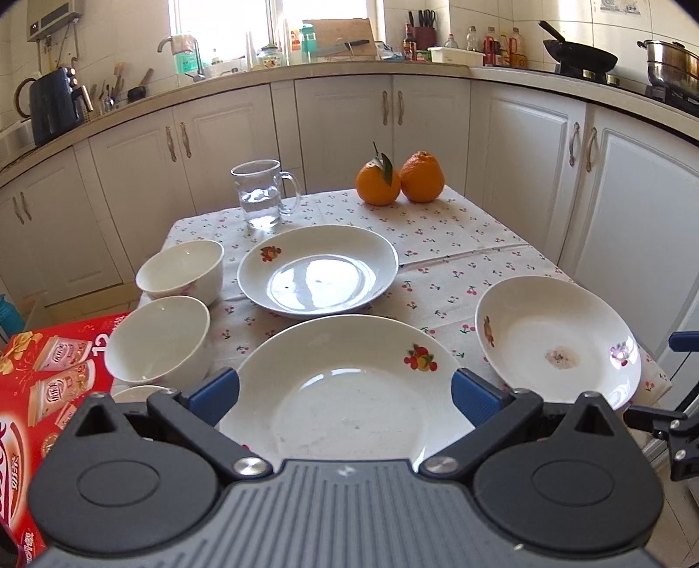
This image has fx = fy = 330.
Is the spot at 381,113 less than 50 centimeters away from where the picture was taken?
no

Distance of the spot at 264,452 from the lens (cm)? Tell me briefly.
The spot at 264,452 appears at a camera distance of 21 centimeters.

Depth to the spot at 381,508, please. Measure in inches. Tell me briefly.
The spot at 381,508 is at a depth of 2 inches.

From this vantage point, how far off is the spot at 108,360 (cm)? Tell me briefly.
The spot at 108,360 sits 23 centimeters from the camera.

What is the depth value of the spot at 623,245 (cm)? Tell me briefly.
The camera is separated from the spot at 623,245 by 67 centimeters.

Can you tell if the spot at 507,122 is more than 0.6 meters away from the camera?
yes

